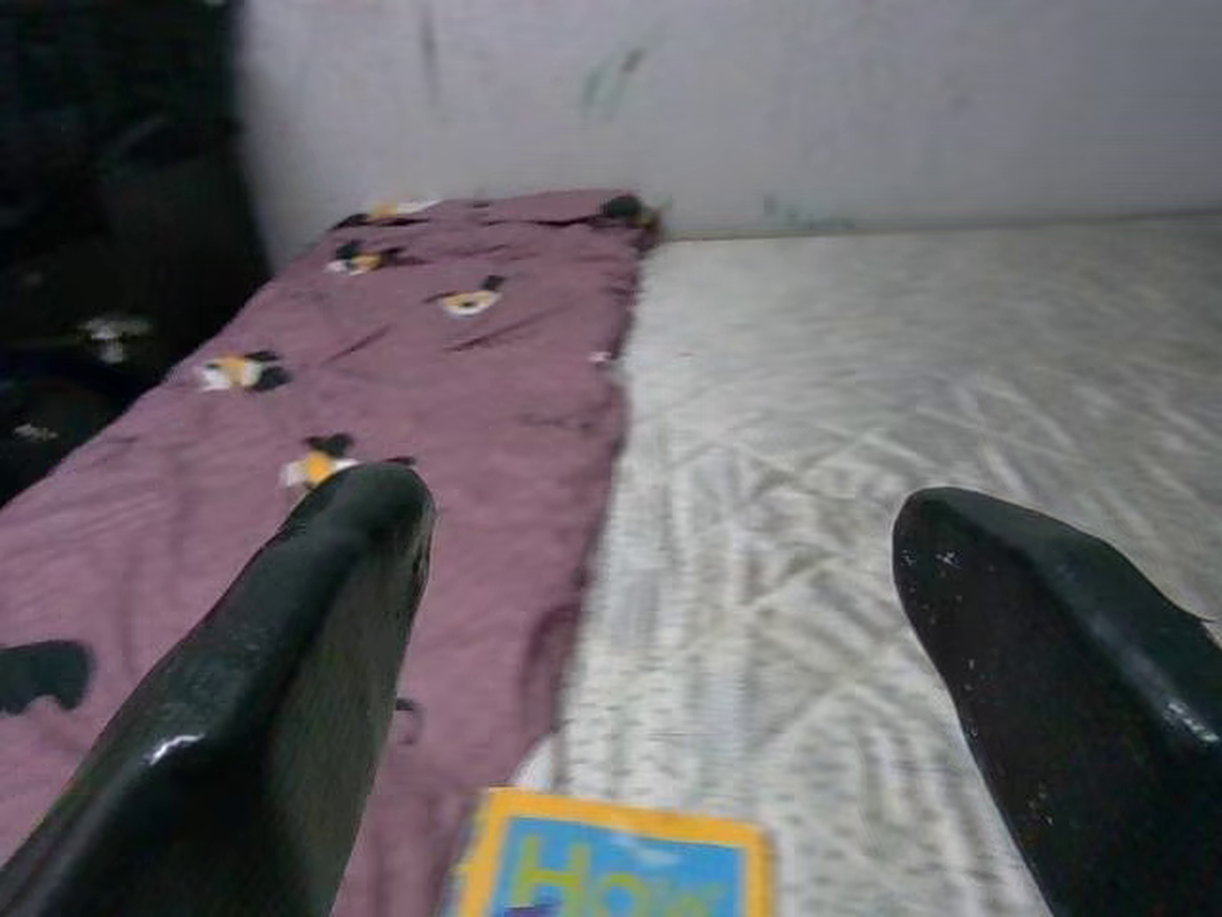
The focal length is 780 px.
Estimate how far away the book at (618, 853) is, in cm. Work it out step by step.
Actual size ≈ 16.5 cm
Opposite edges: (468, 853), (768, 853)
Apparent size = 768 − 468 = 300 px
Depth = focal length × actual size / apparent size = 780 × 16.5 / 300 = 42.9 cm
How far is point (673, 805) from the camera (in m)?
0.462
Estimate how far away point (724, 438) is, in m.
0.819
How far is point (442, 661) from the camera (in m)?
0.539
